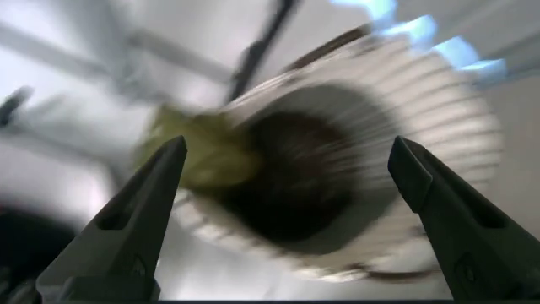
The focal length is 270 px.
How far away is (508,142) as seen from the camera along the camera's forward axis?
0.903m

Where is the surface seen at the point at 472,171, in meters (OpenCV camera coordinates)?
(0.352, 0.034, 0.461)

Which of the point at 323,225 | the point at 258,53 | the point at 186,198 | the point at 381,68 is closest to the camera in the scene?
the point at 186,198

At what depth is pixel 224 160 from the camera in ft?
0.949

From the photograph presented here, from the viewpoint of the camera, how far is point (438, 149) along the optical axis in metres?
0.543

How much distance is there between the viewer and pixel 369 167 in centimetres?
69.6

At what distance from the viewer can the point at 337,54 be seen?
1.129 feet

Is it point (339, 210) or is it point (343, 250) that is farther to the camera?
point (339, 210)

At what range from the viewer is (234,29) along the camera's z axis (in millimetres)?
823

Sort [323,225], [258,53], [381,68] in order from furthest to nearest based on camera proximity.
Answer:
[258,53]
[323,225]
[381,68]

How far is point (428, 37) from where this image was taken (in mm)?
1010

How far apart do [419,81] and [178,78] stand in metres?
0.590

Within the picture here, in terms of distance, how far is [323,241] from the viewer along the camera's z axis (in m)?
0.583

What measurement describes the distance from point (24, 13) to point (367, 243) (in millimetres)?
938

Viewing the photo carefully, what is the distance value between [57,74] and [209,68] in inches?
14.83

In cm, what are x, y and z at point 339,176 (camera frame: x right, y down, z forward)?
(20.4, 7.0, 77.4)

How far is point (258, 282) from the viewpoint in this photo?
2.465 ft

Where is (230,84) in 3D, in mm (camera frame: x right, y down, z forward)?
(-107, -195, 791)

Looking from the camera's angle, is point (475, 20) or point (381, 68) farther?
point (475, 20)

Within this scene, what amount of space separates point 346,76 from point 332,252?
0.321m

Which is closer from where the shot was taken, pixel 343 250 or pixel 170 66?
pixel 343 250

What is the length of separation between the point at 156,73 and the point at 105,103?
0.150 metres

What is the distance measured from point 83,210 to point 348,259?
0.630 m
